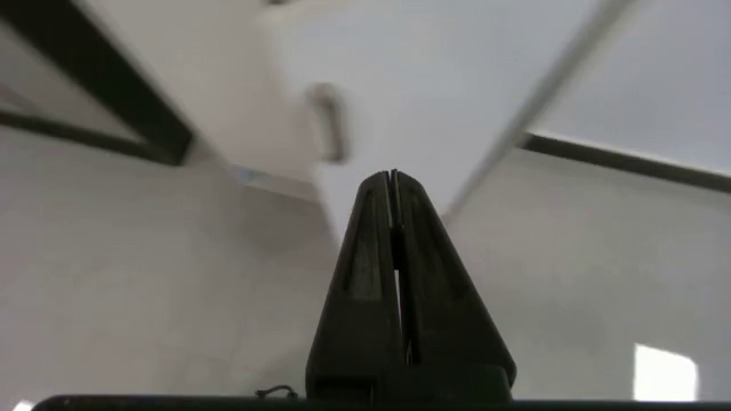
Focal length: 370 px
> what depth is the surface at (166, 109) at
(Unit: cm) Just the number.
94.0
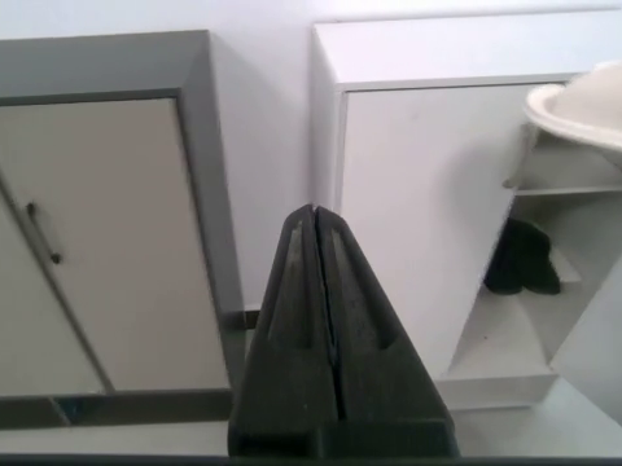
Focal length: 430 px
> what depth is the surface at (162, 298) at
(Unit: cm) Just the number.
67.1
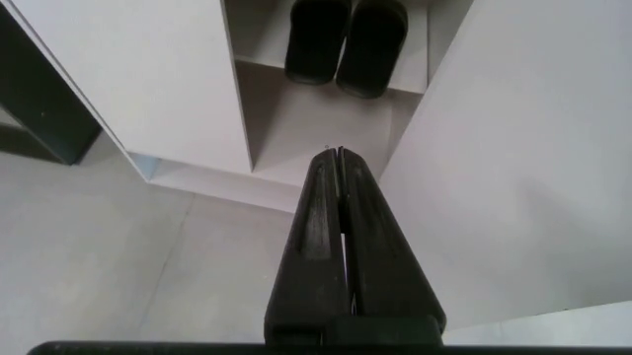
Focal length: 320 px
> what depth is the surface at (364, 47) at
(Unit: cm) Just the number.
47.3
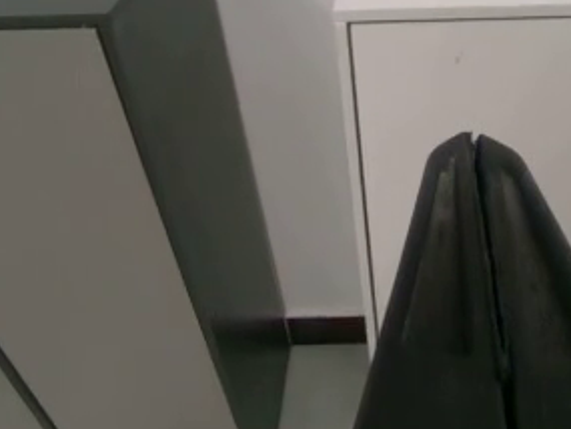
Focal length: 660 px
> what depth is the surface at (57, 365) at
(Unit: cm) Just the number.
85.1
